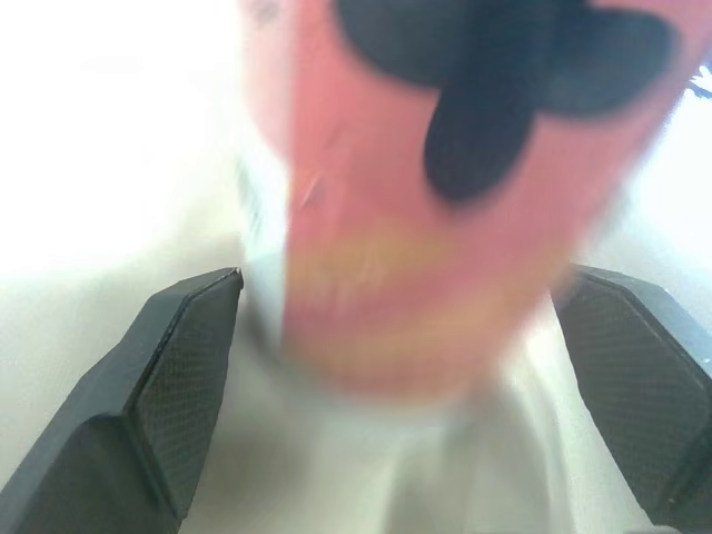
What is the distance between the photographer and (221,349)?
81mm

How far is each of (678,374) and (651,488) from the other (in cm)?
2.0

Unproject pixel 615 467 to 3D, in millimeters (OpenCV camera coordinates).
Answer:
(56, 44, 94)

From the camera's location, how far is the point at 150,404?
0.200 ft

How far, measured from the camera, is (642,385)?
68mm

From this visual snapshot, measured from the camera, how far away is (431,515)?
0.267 ft

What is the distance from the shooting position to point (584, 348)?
84mm

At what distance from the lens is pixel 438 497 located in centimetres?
8.3

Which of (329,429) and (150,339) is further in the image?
(329,429)

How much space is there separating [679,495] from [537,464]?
0.031m

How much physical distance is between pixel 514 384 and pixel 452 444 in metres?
0.021

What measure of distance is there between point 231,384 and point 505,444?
0.059m

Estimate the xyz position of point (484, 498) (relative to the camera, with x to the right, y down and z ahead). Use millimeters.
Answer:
(25, 45, 85)

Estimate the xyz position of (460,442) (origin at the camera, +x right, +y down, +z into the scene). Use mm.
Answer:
(22, 37, 91)

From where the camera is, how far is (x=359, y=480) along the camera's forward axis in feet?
0.275

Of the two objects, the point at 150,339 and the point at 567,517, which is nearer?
the point at 150,339

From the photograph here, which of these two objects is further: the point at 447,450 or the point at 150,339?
the point at 447,450

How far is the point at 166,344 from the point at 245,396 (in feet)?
0.093

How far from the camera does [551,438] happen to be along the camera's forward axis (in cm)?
9.4

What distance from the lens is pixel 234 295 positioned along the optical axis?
8.4 centimetres
